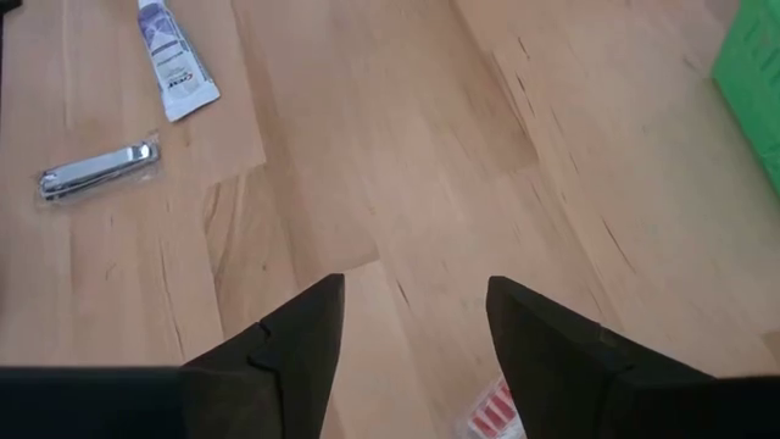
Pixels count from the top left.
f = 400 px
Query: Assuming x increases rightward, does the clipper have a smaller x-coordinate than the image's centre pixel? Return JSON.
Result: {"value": "yes"}
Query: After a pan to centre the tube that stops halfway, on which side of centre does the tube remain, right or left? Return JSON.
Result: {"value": "left"}
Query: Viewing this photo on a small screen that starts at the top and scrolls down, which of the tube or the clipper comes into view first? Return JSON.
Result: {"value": "the tube"}
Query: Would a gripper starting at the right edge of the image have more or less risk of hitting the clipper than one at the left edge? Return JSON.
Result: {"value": "less"}
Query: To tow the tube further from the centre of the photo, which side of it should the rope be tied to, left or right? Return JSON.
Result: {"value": "left"}
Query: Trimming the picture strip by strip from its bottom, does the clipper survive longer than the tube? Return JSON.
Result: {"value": "no"}
